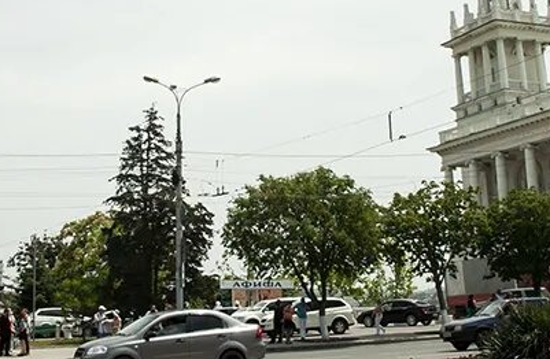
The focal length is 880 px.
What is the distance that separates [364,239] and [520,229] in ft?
41.0

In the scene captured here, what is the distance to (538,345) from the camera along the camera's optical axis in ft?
54.5

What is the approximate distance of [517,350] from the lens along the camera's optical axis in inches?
659

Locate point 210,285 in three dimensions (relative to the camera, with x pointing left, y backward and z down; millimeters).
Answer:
(4267, -58438, 6997)

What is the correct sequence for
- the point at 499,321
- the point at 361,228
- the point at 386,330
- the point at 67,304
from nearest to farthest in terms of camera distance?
the point at 499,321
the point at 361,228
the point at 386,330
the point at 67,304

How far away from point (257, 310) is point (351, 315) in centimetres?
473

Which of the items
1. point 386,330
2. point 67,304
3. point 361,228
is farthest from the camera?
point 67,304

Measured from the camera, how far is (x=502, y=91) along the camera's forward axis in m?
73.4

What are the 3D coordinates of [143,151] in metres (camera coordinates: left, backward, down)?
(8.85, -59.06, -1.89)

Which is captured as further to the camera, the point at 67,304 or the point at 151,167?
the point at 67,304

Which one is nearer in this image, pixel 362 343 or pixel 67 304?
pixel 362 343

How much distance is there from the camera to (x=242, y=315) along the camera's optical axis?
135ft

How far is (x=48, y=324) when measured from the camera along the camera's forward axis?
5485 centimetres

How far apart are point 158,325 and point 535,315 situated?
25.6 ft

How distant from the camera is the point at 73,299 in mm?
71291

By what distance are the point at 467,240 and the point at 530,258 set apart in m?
5.60

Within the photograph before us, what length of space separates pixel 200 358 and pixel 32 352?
57.1 feet

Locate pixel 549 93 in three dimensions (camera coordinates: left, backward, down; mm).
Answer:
(-20736, -67381, -6505)

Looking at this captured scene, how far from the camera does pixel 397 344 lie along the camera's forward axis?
3354 cm

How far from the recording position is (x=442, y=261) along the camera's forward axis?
43.5 metres

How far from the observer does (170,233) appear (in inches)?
2205

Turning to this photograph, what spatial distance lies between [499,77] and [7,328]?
51922 millimetres
